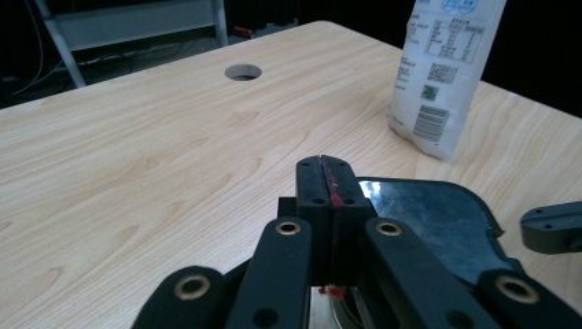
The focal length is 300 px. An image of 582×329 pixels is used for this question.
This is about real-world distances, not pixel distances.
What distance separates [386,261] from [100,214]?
9.29 inches

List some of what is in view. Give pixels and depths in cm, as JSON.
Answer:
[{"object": "carton", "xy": [442, 76], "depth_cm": 25.7}, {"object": "black lid", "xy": [439, 220], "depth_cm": 11.4}]

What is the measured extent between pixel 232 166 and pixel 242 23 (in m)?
1.886

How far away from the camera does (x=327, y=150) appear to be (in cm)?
29.5

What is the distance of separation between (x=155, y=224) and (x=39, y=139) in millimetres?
170

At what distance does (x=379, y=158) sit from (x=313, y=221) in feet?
0.734

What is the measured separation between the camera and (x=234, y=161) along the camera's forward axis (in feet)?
0.908

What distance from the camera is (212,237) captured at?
21.8 cm

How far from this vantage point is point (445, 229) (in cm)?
10.7

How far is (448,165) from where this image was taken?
28.7 cm

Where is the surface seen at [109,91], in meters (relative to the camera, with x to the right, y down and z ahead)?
(-0.217, -0.088, 0.354)

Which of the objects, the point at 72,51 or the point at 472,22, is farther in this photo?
the point at 72,51

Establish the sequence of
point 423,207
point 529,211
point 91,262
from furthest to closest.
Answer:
point 91,262
point 529,211
point 423,207

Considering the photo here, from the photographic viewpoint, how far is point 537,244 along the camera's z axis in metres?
0.168

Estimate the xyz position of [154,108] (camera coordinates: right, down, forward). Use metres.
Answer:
(-0.151, -0.062, 0.331)

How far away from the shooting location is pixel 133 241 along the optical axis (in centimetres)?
21.2

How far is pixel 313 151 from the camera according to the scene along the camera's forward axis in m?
0.293

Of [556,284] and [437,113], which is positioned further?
[437,113]
